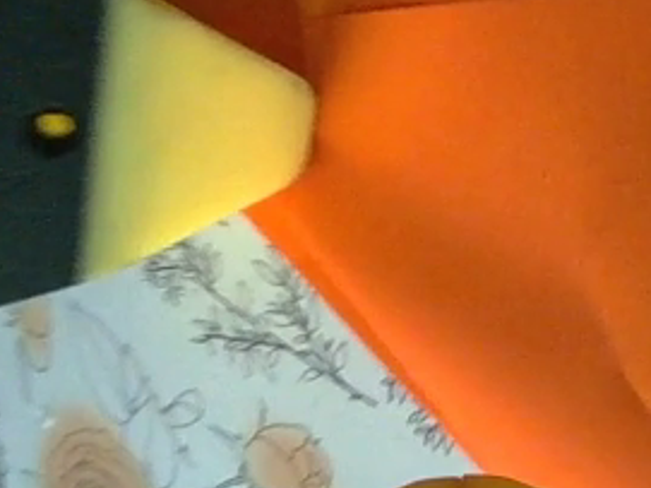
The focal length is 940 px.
the spot at pixel (383, 400) compared to the spot at pixel (152, 116), nearer: the spot at pixel (152, 116)
the spot at pixel (162, 465) distance from lens: 18.2cm
depth margin the spot at pixel (87, 417) over the spot at pixel (260, 157): 6.6cm
nearer the camera, the spot at pixel (279, 388) or the spot at pixel (207, 87): the spot at pixel (207, 87)
